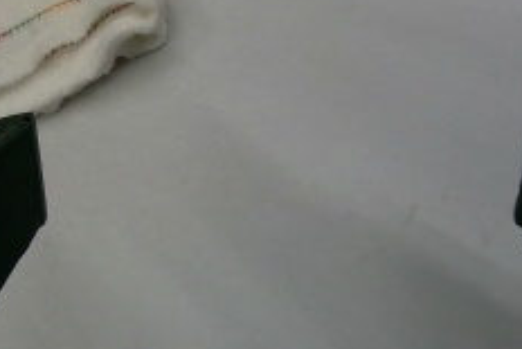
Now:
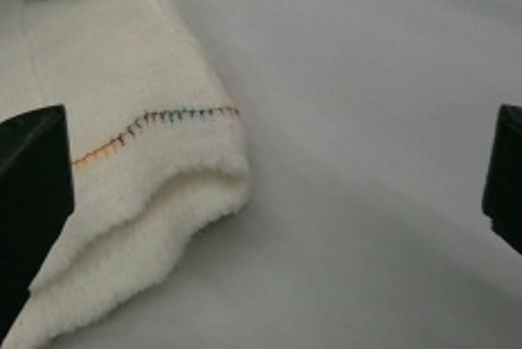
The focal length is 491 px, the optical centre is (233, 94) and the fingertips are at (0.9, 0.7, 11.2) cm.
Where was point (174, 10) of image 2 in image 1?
out of view
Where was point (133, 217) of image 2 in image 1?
[78, 40]
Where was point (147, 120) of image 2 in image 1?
out of view
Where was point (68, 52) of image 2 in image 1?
out of view
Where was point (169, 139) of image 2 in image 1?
out of view
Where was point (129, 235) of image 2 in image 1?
[74, 52]
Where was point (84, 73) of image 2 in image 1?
out of view
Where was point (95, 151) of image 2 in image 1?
[58, 4]
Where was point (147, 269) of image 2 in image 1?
[84, 72]
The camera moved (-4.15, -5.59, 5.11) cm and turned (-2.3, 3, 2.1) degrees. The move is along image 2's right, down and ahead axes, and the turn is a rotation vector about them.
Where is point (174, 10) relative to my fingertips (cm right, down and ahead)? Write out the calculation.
In image 1: out of view, so can't triangulate
Estimated depth ≈ 16.0 cm
Right of the camera = (x − centre x) × depth ÷ focal length = (174 − 233) × 16.0 ÷ 491 = -1.9 cm
Down from the camera = (y − centre y) × depth ÷ focal length = (10 − 94) × 16.0 ÷ 491 = -2.7 cm
Offset = (right, down, depth) − fingertips = (-1.9, -2.7, 16.0) − (0.9, 0.7, 11.2) = (-2.8, -3.4, 4.8) cm
Between the fingers? no
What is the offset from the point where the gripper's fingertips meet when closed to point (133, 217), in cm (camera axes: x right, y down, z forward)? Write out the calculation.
In image 1: (78, 40)
Lens distortion: small
Without the rotation = (78, 40) rotated by (2.3, -3, -2.1) degrees = (46, 25)
Disparity in y = 25 − 217 = -192 px
Pixels from centre = 25 − 94 = -69 px
Depth = (focal length × move down − pixels from centre × move ahead) ÷ disparity = (491 × (-5.59) − (-69) × 5.11) ÷ (-192) = (-2744.69 − (-352.59)) ÷ (-192) = -2392.1 ÷ (-192) = 12.5 cm
Right of the camera = (x − centre x) × depth ÷ focal length = (133 − 233) × 12.5 ÷ 491 = -2.5 cm
Down from the camera = (y − centre y) × depth ÷ focal length = (217 − 94) × 12.5 ÷ 491 = 3.1 cm
Offset = (right, down, depth) − fingertips = (-2.5, 3.1, 12.5) − (0.9, 0.7, 11.2) = (-3.4, 2.4, 1.3) cm
Between the fingers? no
